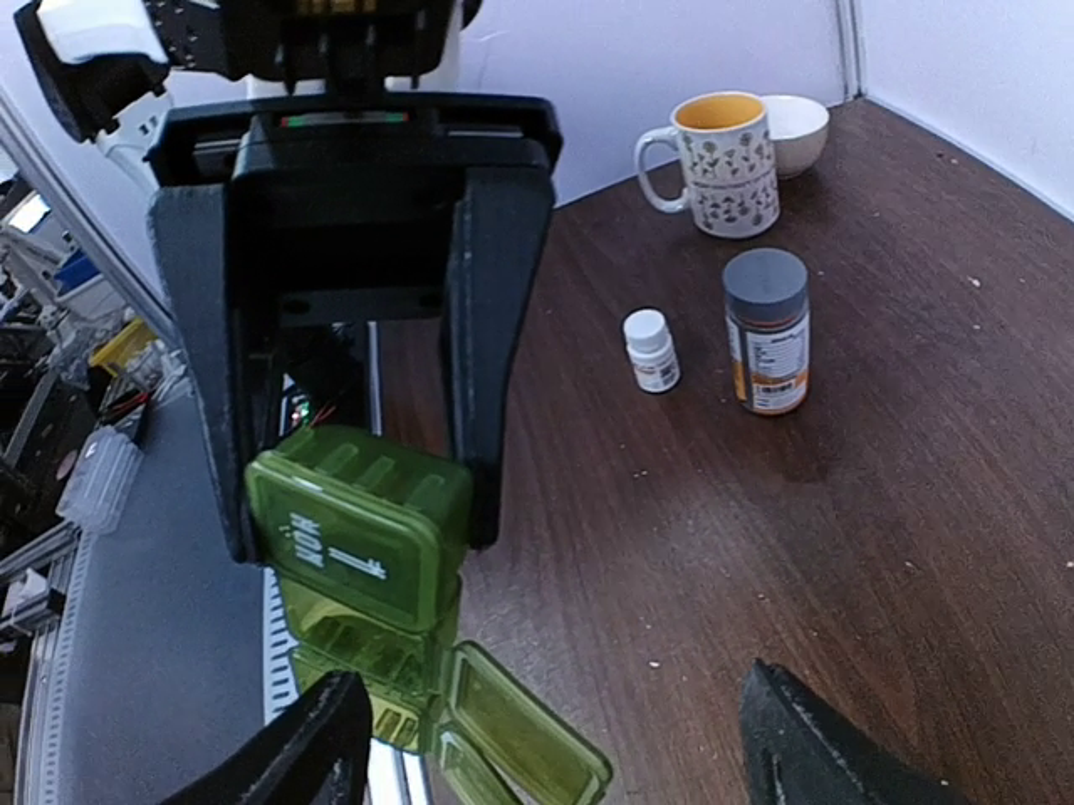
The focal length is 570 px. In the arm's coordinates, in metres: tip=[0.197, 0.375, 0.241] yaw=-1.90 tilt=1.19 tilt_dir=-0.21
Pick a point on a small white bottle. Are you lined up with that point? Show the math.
Small white bottle: at (650, 347)
Going straight down, the gripper lands at: (554, 703)
Gap right in the picture ≈ 0.019 m
Gap up in the picture ≈ 0.271 m
Picture right, in the arm's axes = (cos(yaw), sin(yaw)) = (cos(-1.90), sin(-1.90)) = (-0.323, -0.946)
Picture up, in the arm's axes = (-sin(yaw), cos(yaw)) = (0.946, -0.323)
Move = gap right × picture right + gap up × picture up = 0.019 × (-0.323, -0.946) + 0.271 × (0.946, -0.323) = (0.250, -0.106) m
New position = tip + move = (0.197, 0.375) + (0.250, -0.106) = (0.447, 0.269) m
Distance to move = √(0.250² + (-0.106)²) = 0.272 m
Lined up (within 0.02 m)? 0.272 ≥ 0.02, so no
